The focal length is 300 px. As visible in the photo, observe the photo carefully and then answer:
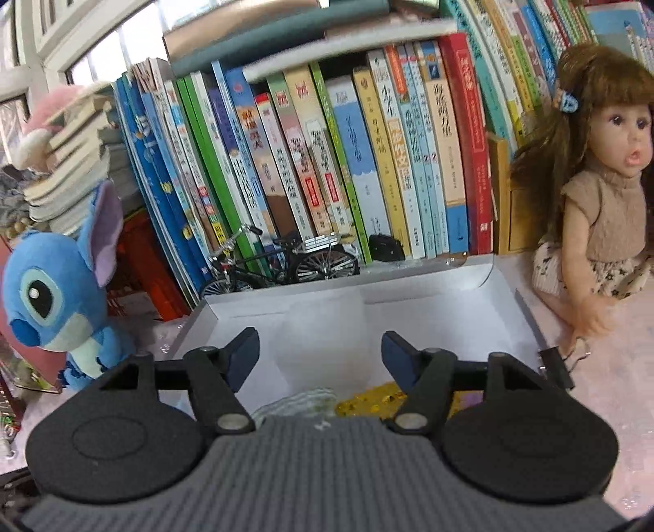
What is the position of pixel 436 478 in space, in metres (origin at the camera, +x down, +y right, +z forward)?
(0.036, 0.019, 0.039)

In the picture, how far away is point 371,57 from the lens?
0.769 ft

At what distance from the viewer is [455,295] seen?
25.5 centimetres

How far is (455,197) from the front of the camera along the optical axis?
0.297m

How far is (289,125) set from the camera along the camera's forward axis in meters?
0.272

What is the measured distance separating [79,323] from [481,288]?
37.6cm

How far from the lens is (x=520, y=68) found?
23.3 cm

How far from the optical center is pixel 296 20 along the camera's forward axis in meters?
0.211

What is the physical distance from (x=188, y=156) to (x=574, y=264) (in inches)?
14.19

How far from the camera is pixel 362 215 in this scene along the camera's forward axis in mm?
331

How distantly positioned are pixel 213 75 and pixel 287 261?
20.8 centimetres

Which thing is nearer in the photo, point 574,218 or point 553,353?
point 553,353

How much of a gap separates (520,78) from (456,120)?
110 millimetres

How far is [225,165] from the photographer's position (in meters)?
0.288

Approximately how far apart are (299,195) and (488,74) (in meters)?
0.240

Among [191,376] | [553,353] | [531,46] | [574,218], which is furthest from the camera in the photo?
[531,46]

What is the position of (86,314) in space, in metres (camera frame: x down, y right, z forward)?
(0.050, -0.223, 0.219)

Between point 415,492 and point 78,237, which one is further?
point 78,237

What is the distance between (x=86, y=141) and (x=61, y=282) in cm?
16.9

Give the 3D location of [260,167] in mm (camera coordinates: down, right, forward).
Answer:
(-94, -64, 293)

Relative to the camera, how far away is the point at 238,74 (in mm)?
241

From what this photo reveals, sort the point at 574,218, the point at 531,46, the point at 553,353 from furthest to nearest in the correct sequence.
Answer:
the point at 531,46 → the point at 574,218 → the point at 553,353
